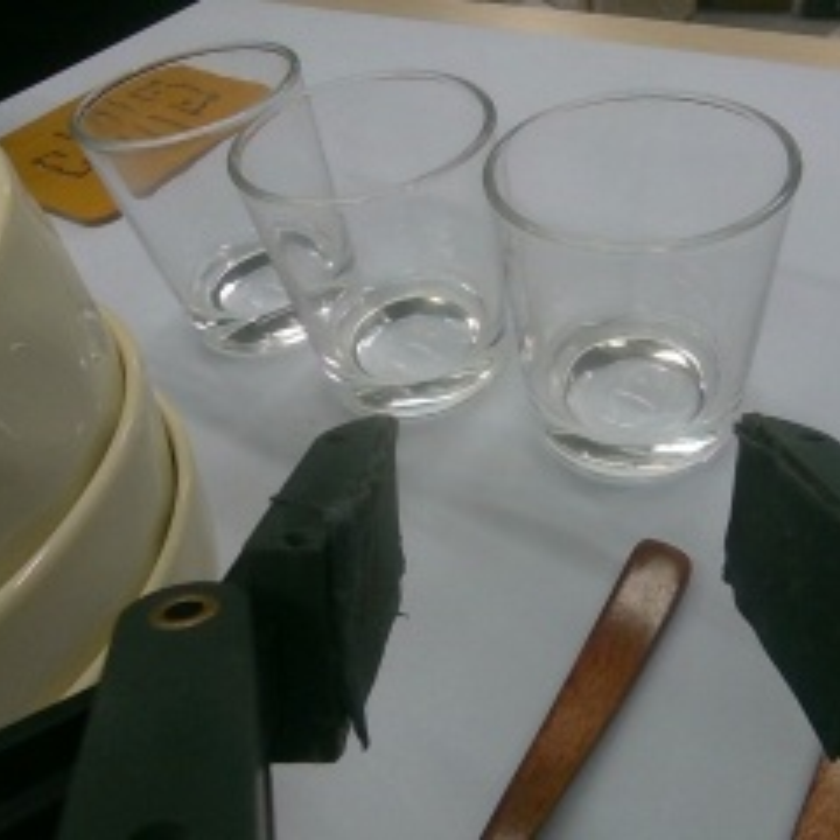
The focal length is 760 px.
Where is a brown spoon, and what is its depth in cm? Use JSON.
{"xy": [652, 575], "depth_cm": 19.3}
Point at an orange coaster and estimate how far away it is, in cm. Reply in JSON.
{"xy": [173, 99], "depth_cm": 26.4}
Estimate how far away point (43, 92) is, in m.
0.478
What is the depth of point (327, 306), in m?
0.213
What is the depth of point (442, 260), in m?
0.205
